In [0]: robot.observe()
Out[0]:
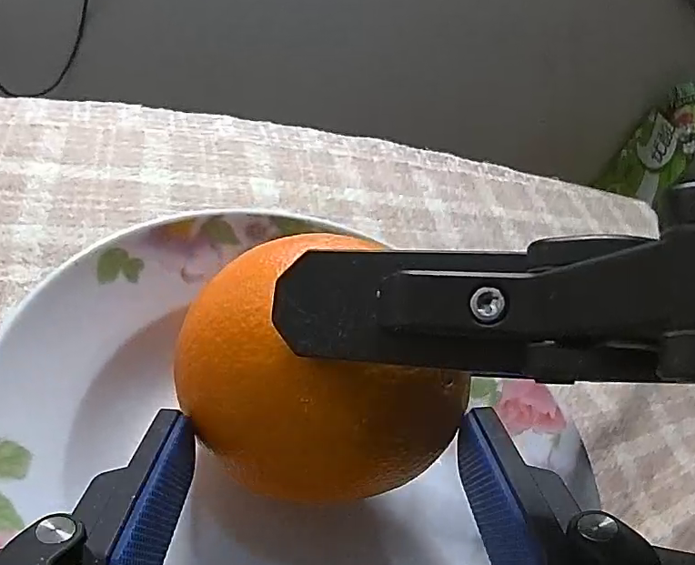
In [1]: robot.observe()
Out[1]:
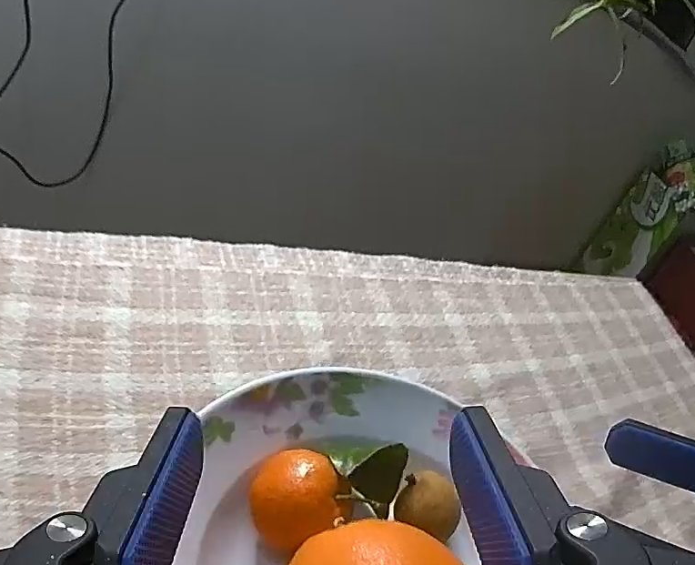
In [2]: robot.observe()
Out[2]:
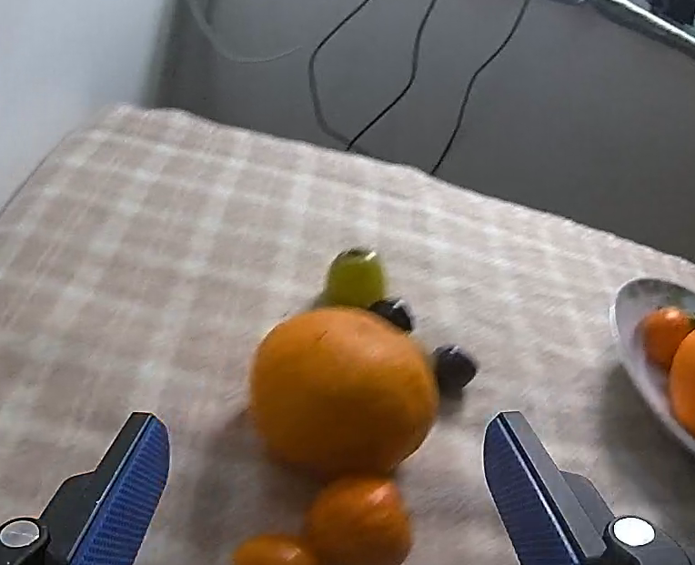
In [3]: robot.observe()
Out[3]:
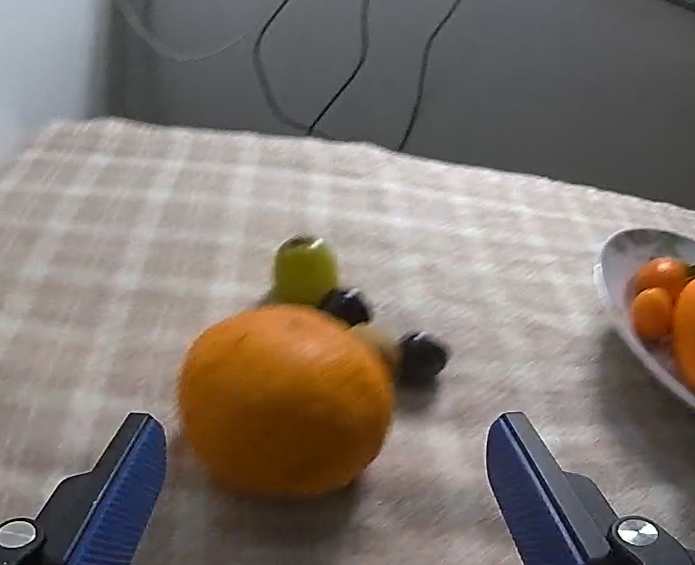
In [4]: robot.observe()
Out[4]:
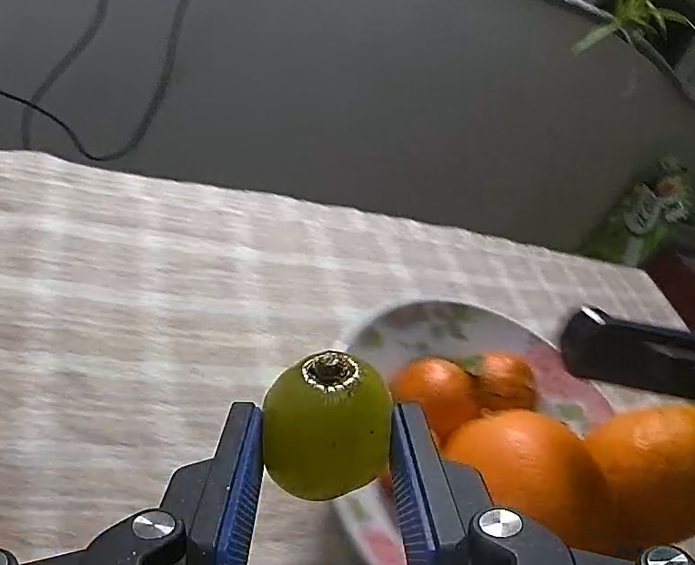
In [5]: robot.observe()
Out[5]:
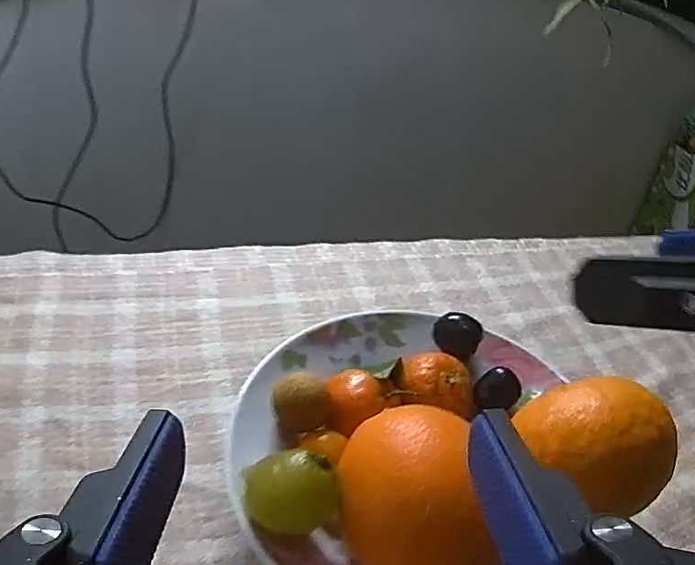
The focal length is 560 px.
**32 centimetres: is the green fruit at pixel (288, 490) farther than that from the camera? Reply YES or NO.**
NO

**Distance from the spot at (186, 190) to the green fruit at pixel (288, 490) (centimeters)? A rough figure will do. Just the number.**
52

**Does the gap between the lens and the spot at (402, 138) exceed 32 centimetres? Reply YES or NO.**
YES

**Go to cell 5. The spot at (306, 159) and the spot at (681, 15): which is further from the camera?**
spot at (681, 15)

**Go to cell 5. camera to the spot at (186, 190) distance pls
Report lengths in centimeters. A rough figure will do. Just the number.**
64

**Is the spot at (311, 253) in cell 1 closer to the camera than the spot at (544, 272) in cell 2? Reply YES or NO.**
YES

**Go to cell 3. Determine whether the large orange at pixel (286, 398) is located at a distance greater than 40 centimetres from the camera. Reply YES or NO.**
NO

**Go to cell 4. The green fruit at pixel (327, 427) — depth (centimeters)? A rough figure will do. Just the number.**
11

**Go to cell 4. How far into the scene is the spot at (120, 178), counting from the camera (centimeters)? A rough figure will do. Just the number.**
29

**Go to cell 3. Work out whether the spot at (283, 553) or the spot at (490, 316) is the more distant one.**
spot at (490, 316)

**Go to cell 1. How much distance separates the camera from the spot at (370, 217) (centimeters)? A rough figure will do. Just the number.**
73

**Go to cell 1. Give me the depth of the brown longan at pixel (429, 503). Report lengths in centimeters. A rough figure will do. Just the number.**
20

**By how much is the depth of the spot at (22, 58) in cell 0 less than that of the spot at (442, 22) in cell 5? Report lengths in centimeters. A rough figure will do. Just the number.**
16

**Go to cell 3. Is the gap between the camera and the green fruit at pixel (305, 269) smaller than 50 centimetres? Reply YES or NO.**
YES

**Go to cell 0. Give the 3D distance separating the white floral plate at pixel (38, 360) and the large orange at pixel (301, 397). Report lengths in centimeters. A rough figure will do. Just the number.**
7

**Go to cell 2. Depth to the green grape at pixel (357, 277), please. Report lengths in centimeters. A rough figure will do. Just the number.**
29

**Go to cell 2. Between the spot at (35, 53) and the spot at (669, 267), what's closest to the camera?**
spot at (35, 53)

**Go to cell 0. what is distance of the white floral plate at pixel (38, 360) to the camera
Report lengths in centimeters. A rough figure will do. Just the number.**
12

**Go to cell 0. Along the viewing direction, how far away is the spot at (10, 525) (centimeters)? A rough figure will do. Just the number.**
10

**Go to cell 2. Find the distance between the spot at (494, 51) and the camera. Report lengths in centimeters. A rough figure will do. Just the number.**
63

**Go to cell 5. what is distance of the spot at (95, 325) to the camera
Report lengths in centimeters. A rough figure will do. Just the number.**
29

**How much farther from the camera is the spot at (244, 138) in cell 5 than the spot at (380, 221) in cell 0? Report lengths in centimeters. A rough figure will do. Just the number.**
35

